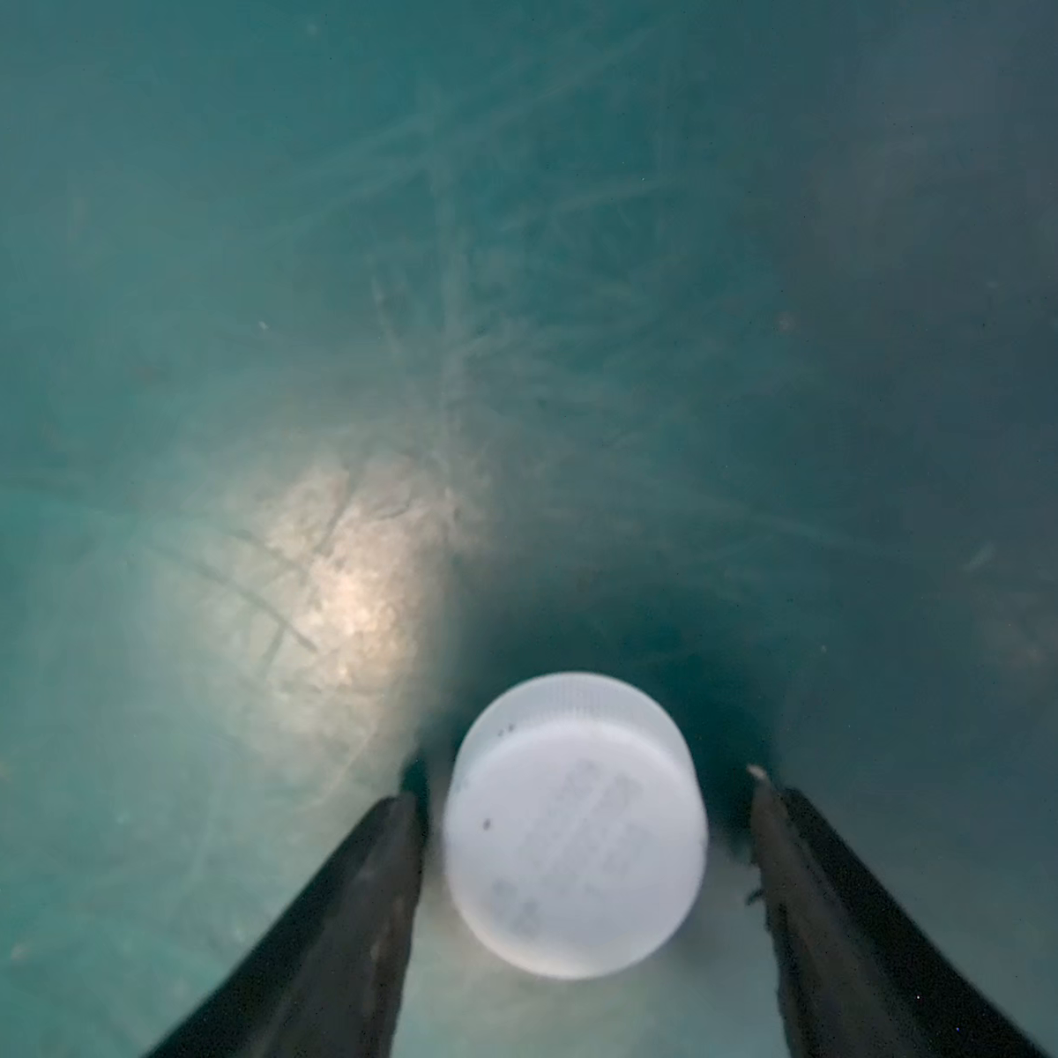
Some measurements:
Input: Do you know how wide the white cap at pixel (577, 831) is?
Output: Approximately 1.4 inches.
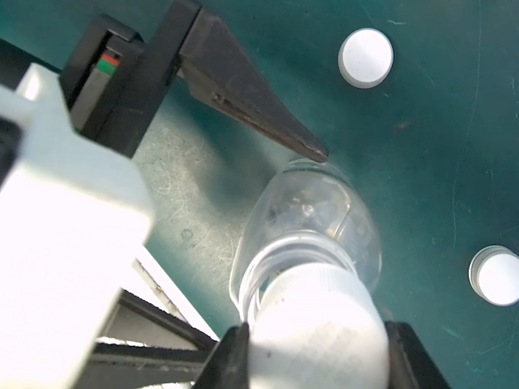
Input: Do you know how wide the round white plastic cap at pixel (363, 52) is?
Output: Approximately 1.6 inches.
